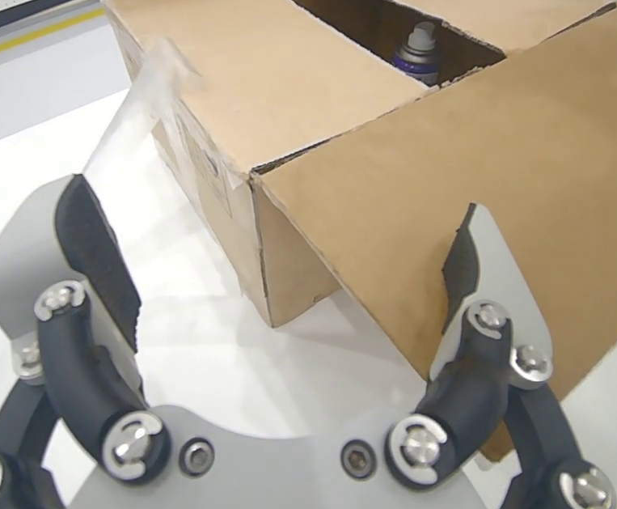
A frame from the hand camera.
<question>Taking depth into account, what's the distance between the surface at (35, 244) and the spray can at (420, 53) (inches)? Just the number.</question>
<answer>12.7</answer>
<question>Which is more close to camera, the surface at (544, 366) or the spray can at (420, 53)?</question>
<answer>surface at (544, 366)</answer>
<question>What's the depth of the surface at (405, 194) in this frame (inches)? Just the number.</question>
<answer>6.0</answer>
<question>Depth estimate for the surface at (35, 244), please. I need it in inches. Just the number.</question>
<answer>3.1</answer>
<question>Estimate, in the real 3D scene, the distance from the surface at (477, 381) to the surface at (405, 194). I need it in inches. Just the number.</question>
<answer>3.4</answer>
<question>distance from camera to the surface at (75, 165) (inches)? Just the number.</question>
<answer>14.7</answer>
